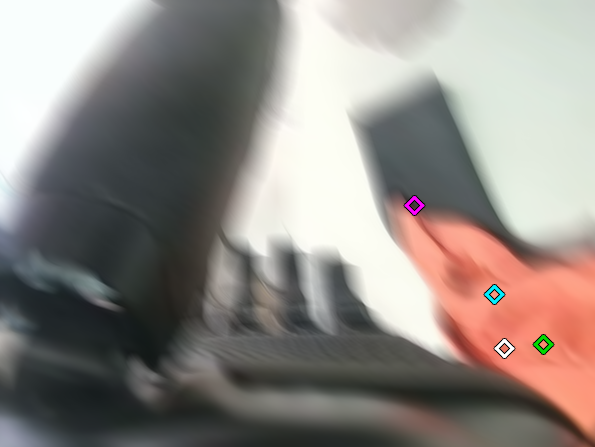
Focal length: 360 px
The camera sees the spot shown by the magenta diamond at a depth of 16.2 inches.
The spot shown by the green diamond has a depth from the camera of 12.1 inches.
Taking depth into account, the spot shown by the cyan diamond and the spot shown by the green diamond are 1.9 inches apart.
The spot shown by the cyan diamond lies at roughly 13.3 inches from the camera.
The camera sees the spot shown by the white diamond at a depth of 13.4 inches.
